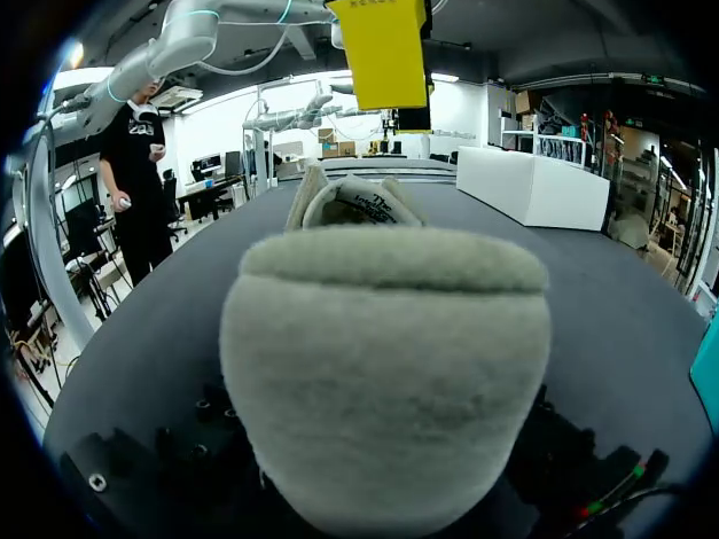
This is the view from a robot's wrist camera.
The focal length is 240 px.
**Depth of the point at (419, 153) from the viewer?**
It's 3.53 m away.

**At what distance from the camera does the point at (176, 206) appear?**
Maybe 2.84 m.

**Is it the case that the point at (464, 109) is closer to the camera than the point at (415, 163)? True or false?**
False

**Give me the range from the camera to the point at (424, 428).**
I'd estimate 0.04 m.

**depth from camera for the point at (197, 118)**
I'd say 3.54 m.

